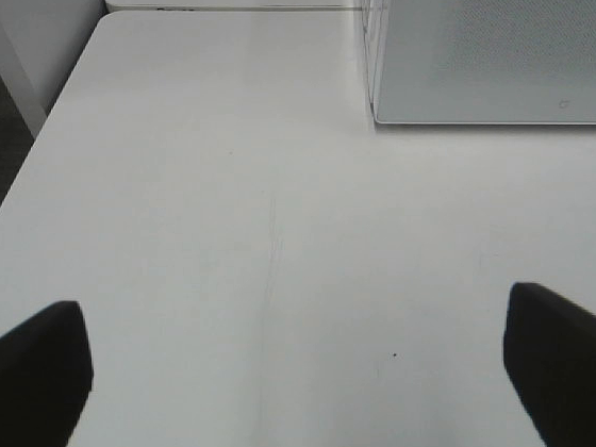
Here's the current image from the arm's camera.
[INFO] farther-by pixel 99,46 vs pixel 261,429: 29.7 centimetres
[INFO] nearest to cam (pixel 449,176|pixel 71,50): Pixel 449,176
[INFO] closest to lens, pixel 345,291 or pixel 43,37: Pixel 345,291
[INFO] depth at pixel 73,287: 42.2 centimetres
